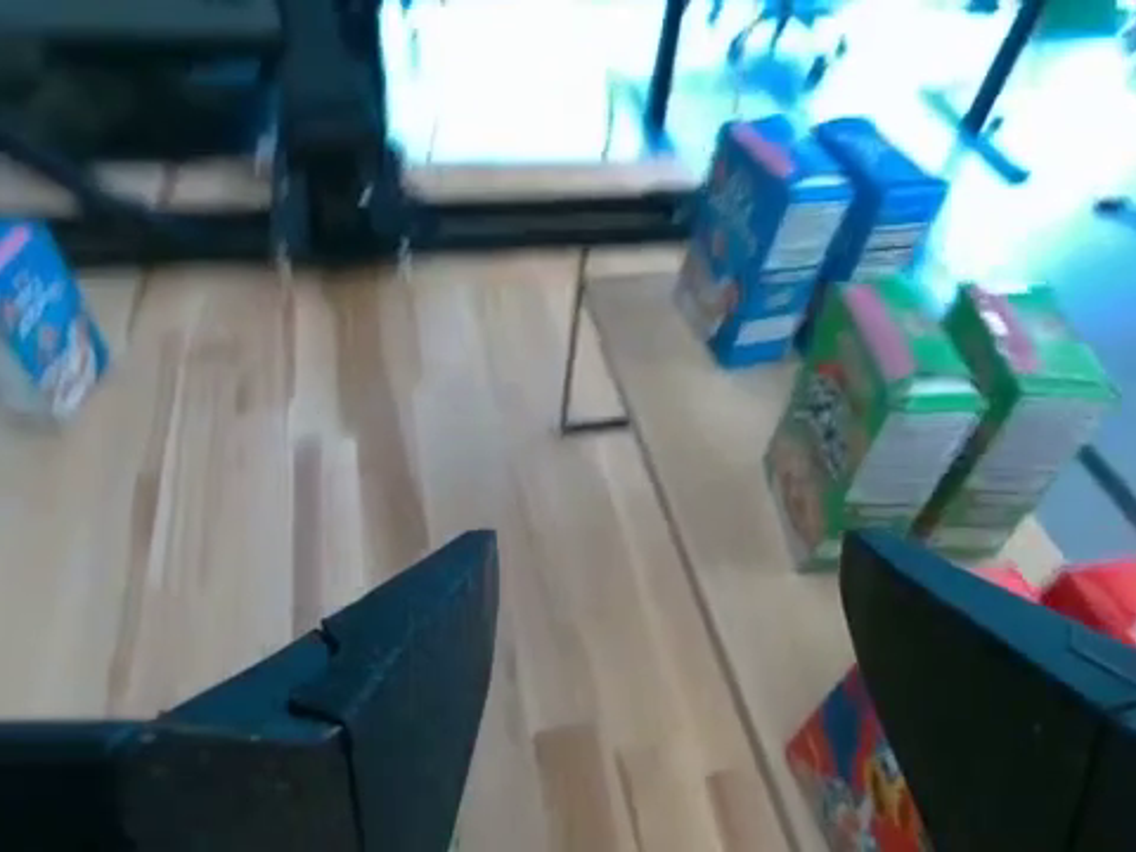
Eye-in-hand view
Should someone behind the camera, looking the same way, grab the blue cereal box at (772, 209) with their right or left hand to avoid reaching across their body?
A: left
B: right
B
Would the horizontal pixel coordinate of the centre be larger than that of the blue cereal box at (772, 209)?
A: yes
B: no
B
